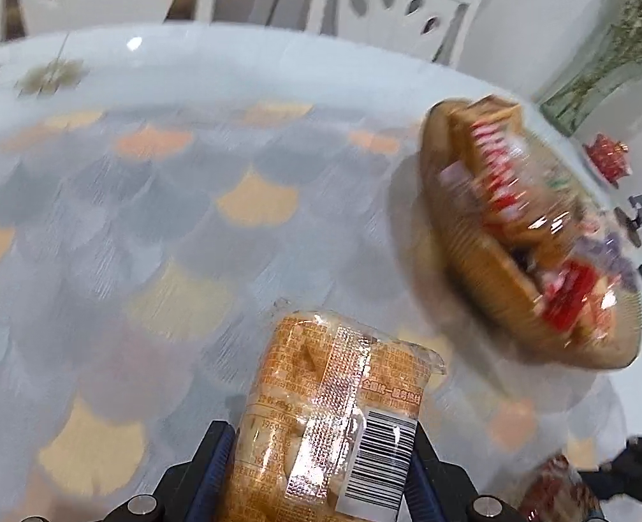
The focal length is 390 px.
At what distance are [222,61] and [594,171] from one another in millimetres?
735

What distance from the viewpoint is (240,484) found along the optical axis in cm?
9.1

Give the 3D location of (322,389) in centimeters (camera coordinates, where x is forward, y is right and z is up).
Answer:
(10.9, 0.1, -3.7)

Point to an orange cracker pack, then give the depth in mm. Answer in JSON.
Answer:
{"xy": [324, 451], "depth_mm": 98}

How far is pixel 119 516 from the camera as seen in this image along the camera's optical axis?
62mm

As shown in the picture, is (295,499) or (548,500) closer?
(295,499)

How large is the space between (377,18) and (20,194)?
2.163 ft

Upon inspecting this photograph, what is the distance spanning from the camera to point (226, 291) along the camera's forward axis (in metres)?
0.219

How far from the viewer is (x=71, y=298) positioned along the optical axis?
18.2 cm

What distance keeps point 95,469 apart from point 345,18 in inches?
28.31

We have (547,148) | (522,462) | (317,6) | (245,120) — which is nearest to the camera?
(522,462)

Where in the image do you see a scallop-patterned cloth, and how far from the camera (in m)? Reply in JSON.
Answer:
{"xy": [62, 285], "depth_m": 0.185}

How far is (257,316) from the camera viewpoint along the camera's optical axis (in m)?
0.218

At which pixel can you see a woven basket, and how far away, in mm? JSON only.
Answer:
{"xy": [482, 279], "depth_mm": 253}

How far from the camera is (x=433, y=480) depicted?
0.085 meters

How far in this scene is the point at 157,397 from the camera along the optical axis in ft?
0.567

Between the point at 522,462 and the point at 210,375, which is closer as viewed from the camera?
the point at 210,375

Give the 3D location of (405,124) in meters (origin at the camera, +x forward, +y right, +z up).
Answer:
(0.416, 0.094, 0.156)

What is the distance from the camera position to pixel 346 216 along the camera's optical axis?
28.6cm

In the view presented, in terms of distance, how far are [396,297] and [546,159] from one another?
265 millimetres

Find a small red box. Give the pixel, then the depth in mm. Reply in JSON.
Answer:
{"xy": [609, 154], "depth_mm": 612}
